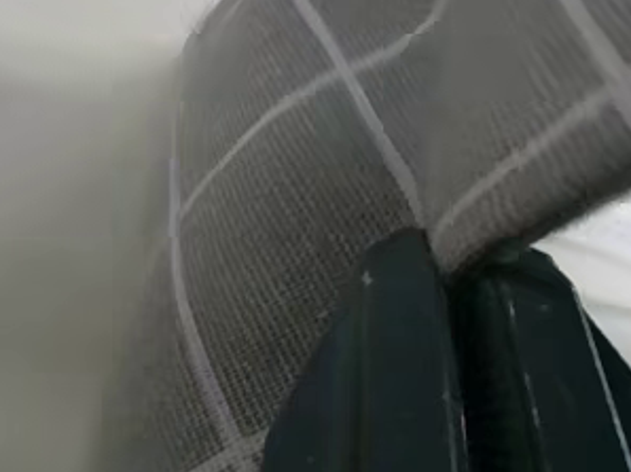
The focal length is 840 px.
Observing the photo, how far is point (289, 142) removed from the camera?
0.122 meters

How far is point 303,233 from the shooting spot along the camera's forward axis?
0.365ft

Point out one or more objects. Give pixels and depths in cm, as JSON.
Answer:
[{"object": "soft grey plaid fabric pouch", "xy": [511, 56], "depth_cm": 8.9}]

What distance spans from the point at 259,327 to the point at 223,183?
0.030m

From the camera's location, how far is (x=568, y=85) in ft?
0.258

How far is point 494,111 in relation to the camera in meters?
0.086

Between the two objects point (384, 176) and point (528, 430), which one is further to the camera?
point (384, 176)

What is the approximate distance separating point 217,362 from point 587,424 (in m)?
0.060

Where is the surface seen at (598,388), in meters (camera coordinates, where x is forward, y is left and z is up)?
(0.066, -0.023, -0.012)

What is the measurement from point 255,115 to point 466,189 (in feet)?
0.192

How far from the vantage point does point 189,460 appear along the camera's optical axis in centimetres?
10.8

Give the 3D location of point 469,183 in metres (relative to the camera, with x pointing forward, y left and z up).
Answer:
(0.083, -0.015, 0.005)

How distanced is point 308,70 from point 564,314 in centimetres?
7.1

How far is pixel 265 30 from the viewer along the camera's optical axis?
14.7 centimetres

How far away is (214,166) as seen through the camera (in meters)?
0.136

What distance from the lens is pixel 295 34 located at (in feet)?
0.450

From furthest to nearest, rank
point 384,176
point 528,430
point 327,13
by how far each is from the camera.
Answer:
point 327,13 > point 384,176 > point 528,430

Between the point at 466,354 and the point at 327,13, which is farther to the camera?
the point at 327,13
